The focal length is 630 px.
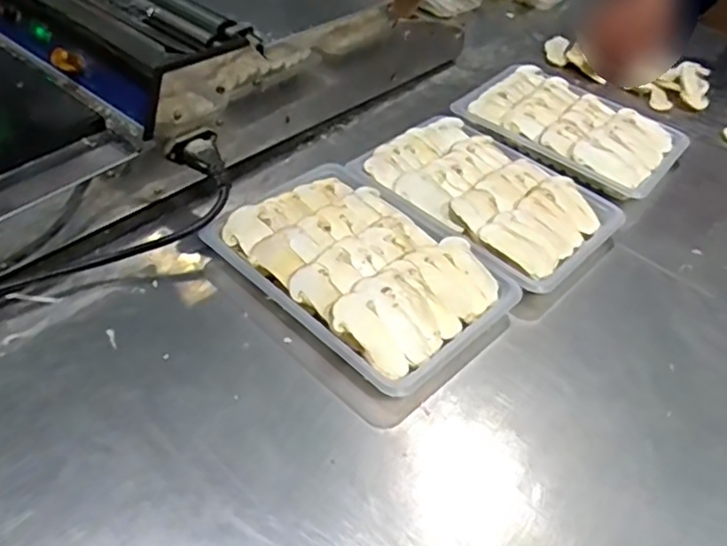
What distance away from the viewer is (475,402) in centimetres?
41.5

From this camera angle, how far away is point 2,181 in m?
0.451

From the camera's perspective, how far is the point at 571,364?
1.464 ft

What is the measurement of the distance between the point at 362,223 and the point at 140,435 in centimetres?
22.5

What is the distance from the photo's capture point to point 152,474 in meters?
0.367

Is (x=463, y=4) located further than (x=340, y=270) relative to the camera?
Yes

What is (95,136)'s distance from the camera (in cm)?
48.9

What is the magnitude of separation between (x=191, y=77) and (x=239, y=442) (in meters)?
0.377

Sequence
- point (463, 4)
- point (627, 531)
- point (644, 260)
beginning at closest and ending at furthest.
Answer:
point (627, 531) < point (644, 260) < point (463, 4)

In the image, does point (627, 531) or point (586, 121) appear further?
point (586, 121)

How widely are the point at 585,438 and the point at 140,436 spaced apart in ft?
0.916

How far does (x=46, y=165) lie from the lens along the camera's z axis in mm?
468

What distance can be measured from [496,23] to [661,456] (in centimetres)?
66.7

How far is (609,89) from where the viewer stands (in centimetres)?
76.0

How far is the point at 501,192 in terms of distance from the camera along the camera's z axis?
54.5 cm

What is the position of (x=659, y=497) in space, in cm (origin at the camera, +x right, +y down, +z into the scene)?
(18.1, 13.7, 38.8)

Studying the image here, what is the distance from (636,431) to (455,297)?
0.486 ft

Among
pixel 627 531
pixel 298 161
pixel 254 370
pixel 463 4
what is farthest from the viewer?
pixel 463 4

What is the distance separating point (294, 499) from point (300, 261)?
0.168m

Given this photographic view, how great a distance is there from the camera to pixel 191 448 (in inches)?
14.94

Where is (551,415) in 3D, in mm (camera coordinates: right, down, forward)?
(124, 94, 418)

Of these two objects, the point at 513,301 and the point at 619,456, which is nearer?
the point at 619,456

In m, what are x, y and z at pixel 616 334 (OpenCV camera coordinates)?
(0.187, 0.046, 0.469)
